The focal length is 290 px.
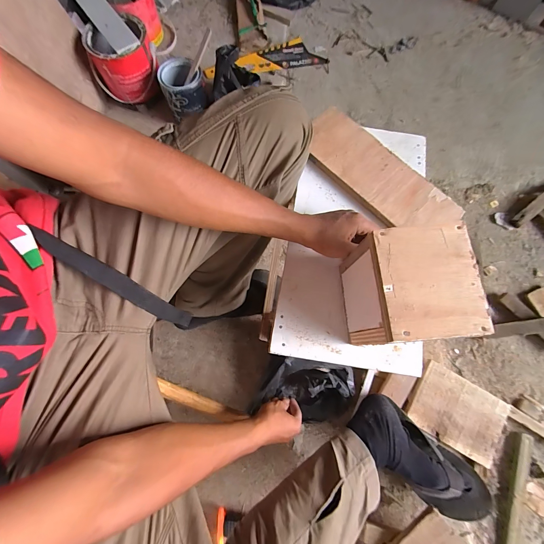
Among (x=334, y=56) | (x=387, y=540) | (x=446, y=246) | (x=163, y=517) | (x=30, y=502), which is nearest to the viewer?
(x=30, y=502)

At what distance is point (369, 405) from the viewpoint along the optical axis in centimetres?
57.8

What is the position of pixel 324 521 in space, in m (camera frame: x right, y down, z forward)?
(0.073, 0.348, 0.408)

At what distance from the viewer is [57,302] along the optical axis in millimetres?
319

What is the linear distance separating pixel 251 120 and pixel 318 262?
227 mm

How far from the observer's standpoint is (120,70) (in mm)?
715

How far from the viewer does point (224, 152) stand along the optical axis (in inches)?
14.66

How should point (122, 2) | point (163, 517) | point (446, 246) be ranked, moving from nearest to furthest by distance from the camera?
point (446, 246) → point (163, 517) → point (122, 2)

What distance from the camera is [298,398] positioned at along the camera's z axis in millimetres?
634

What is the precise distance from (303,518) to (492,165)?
92.1cm

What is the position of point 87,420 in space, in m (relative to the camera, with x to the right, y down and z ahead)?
(-0.217, 0.174, 0.343)

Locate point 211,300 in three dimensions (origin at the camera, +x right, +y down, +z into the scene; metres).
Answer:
(-0.121, 0.057, 0.586)

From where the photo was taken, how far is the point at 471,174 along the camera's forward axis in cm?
78.8

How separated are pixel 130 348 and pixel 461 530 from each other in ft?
2.36

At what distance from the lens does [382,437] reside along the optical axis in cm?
52.9

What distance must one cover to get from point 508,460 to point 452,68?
1043 millimetres

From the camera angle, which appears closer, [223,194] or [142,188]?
[142,188]

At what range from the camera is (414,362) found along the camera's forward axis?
1.415 ft

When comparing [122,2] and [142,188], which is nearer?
[142,188]

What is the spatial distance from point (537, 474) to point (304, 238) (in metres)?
0.73

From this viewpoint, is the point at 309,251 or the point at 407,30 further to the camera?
the point at 407,30

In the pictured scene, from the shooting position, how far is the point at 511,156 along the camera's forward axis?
31.29 inches

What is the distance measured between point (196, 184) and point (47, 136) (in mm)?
126
